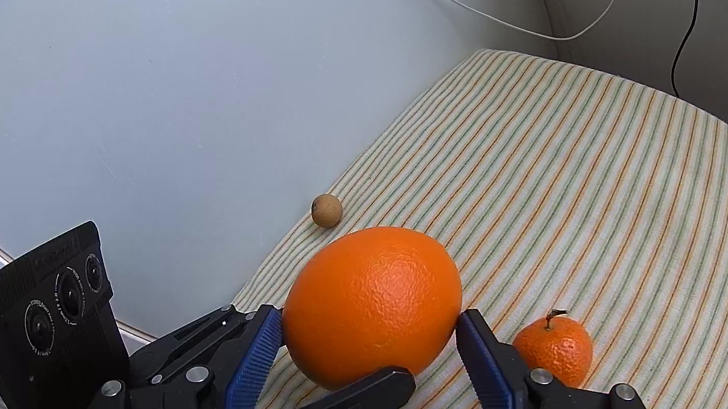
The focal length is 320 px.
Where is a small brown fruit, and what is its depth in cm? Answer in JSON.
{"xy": [328, 209], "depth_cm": 23.4}
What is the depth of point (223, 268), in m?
0.26
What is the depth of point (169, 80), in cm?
16.8
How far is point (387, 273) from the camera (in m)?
0.10
